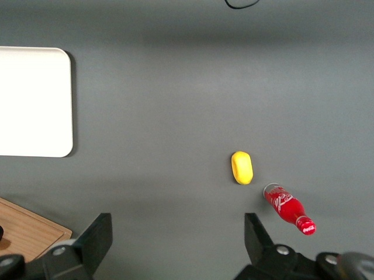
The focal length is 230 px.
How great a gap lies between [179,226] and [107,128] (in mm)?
313

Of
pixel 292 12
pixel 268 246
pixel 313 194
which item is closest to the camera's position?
pixel 268 246

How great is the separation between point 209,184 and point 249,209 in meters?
0.125

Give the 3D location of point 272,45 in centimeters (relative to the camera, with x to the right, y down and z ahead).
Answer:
(19.9, -23.1, 54.1)

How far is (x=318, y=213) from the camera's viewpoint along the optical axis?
58.4 cm

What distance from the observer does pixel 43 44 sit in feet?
1.770

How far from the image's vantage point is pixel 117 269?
59.9 centimetres

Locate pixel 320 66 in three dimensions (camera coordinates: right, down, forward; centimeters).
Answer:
(32.2, -18.1, 54.6)

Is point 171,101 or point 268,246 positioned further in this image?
point 171,101

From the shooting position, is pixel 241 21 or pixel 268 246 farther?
pixel 241 21

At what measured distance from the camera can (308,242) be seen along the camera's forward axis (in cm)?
59.3

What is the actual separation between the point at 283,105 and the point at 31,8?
651mm

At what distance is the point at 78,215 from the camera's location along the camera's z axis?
583 millimetres

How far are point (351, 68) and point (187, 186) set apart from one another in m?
0.499

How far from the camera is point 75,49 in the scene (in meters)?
0.541

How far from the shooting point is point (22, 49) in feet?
1.769

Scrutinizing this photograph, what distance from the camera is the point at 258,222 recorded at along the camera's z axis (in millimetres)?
123
